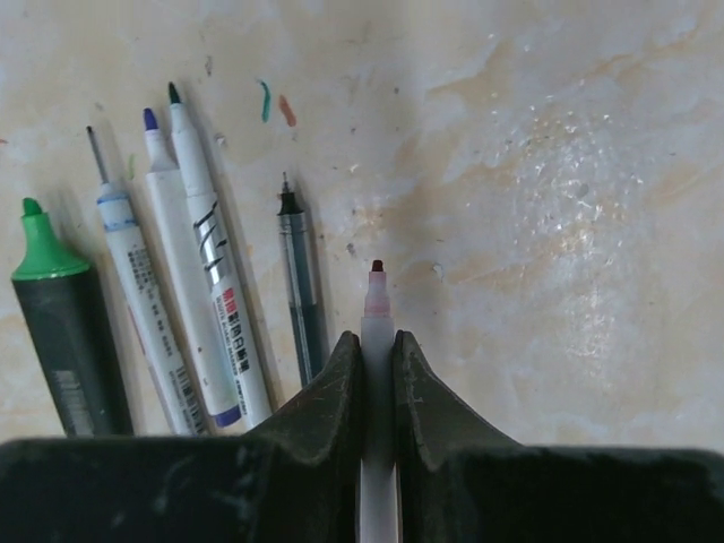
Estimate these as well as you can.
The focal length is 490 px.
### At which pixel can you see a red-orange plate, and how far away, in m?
Red-orange plate not found.

### Can you see a white pen? Write 1 for yes and 0 for no.
1

### Give the pixel coordinates of a green-tipped black highlighter.
(x=63, y=328)

